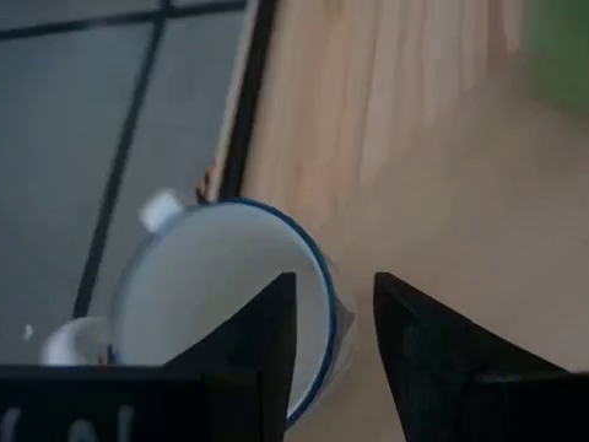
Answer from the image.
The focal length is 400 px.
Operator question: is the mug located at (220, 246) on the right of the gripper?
nope
